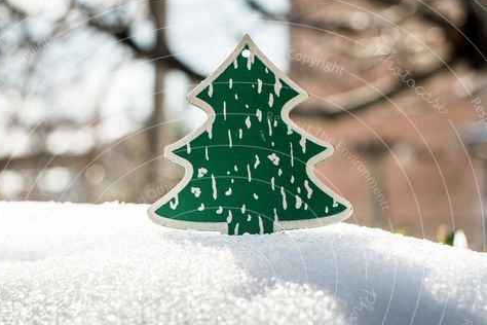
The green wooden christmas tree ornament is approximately 8.3 cm in width.
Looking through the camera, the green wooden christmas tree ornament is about 54.0 cm away.
